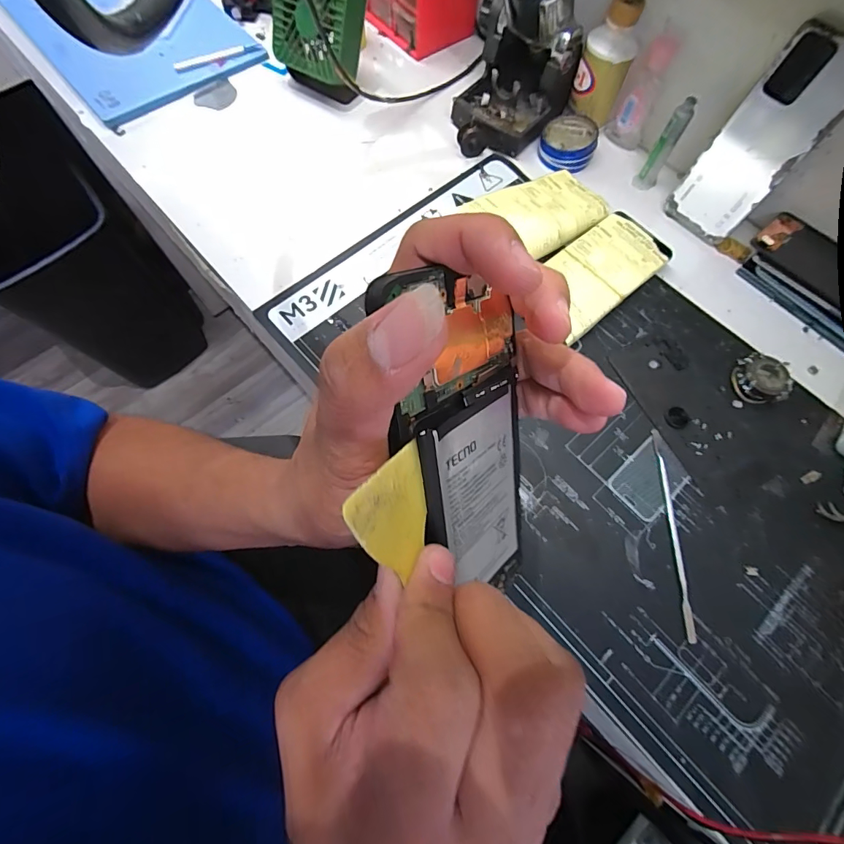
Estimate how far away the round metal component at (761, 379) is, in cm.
38.1
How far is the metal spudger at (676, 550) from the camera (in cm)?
34.5
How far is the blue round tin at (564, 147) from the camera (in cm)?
48.3
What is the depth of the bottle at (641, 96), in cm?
46.5
